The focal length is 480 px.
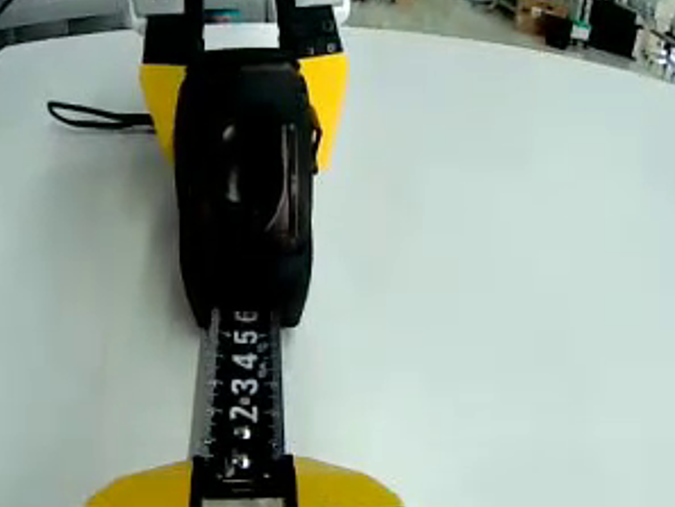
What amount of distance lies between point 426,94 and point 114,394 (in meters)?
0.325

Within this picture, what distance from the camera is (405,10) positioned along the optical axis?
3.798 m

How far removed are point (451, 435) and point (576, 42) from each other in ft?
15.773

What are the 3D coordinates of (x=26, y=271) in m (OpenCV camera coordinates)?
(-0.134, 0.009, 0.177)

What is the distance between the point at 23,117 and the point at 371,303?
0.291m

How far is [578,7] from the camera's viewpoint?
3789 mm

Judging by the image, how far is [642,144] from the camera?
0.375m

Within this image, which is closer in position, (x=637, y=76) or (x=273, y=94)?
(x=273, y=94)

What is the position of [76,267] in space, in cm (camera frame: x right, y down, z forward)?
(-11.1, 0.7, 18.4)

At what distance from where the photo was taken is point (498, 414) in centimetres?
15.7

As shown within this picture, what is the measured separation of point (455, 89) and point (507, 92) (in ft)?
0.202

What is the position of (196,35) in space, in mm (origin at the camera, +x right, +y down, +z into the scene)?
(-56, -91, 179)

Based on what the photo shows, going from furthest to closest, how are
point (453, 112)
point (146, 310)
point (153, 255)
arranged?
point (453, 112) > point (153, 255) > point (146, 310)

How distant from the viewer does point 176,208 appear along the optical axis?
22.4 cm

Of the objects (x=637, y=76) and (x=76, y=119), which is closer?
(x=76, y=119)

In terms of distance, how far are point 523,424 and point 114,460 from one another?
13.6cm

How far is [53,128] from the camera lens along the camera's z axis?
0.279 meters

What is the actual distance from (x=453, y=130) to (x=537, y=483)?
0.247 meters

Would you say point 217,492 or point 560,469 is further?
point 560,469

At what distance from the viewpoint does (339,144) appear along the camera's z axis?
0.290 metres

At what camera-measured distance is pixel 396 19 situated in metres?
3.515

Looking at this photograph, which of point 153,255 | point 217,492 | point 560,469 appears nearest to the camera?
point 217,492

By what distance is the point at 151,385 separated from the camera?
0.149 m
